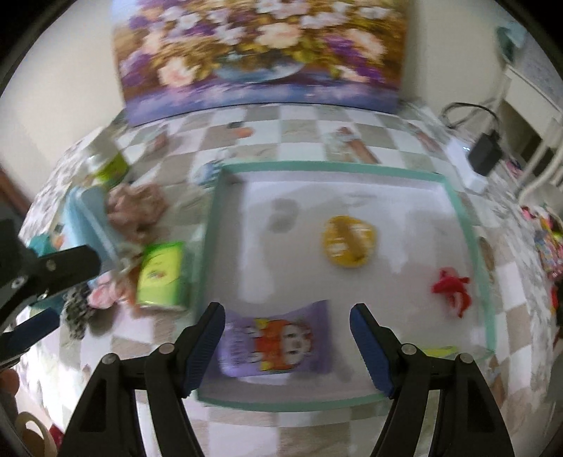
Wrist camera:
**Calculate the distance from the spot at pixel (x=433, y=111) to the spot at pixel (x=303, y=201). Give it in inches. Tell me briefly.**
roughly 17.6 inches

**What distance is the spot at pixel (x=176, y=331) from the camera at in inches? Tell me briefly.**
About 6.9 inches from the camera.

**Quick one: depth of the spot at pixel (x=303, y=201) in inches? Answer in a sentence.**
It's roughly 9.1 inches from the lens.

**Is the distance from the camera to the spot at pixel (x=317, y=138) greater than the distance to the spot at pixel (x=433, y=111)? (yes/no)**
No.

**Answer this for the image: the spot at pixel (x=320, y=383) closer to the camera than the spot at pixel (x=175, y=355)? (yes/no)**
No.

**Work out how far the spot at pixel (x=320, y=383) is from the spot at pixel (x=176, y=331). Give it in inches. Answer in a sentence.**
It's about 5.4 inches.

